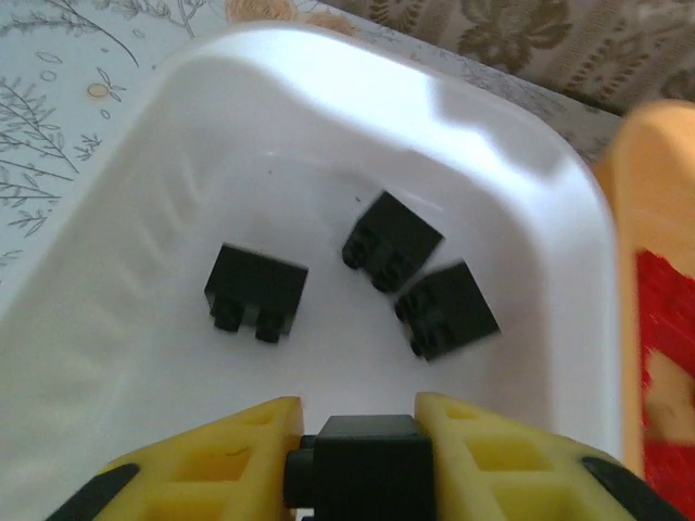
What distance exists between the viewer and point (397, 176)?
0.652 feet

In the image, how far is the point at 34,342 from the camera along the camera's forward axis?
10.8 centimetres

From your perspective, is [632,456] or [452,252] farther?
[452,252]

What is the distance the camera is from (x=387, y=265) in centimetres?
16.8

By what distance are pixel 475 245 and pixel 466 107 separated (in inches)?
2.52

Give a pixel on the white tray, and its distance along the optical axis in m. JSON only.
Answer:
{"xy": [521, 185], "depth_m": 0.174}

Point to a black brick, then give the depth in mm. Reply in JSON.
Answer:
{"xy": [364, 467], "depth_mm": 68}

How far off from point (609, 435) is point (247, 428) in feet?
0.33

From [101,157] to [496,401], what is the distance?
0.17 m

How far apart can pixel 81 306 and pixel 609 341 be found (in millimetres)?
159

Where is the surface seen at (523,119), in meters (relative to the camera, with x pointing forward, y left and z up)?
(0.159, -0.065, 0.054)

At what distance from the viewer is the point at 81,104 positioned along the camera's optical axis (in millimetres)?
194

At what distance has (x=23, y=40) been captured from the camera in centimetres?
20.1

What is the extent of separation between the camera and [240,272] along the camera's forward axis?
0.14 metres

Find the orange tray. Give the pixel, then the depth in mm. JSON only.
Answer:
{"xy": [652, 163], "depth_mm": 207}

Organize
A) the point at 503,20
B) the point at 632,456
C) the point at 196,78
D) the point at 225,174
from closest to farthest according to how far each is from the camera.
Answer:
the point at 632,456 < the point at 196,78 < the point at 225,174 < the point at 503,20

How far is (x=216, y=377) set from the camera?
0.16 metres

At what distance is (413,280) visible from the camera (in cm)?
18.3

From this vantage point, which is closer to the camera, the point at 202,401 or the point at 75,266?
the point at 75,266

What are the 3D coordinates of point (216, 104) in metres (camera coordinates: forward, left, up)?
(0.153, 0.049, 0.057)
